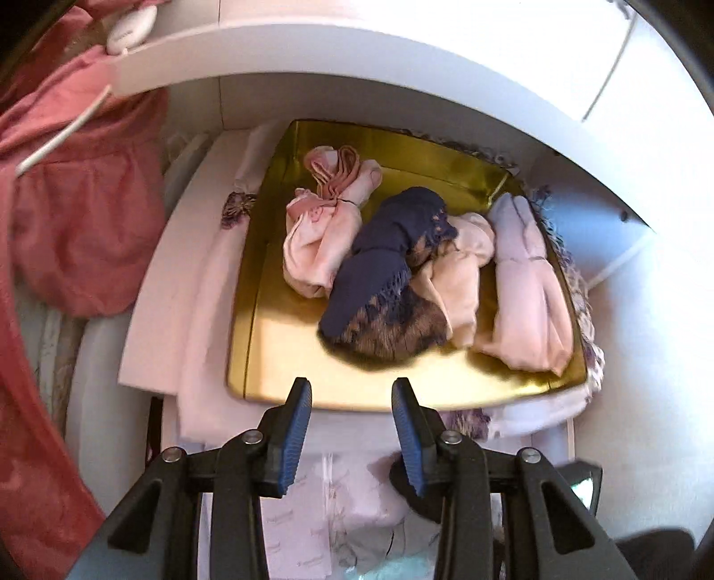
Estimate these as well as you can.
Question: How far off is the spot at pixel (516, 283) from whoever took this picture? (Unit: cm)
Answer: It's roughly 20.8 cm from the lens.

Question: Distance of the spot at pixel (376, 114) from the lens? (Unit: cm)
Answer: Somewhere near 31.7 cm.

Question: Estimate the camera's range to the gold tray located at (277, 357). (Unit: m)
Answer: About 0.205 m from the camera.

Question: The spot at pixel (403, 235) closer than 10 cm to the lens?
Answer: no

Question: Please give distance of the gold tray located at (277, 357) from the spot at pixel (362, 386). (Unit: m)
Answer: They're about 0.070 m apart.

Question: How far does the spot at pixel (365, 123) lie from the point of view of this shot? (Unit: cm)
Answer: I'd say 33.2 cm.

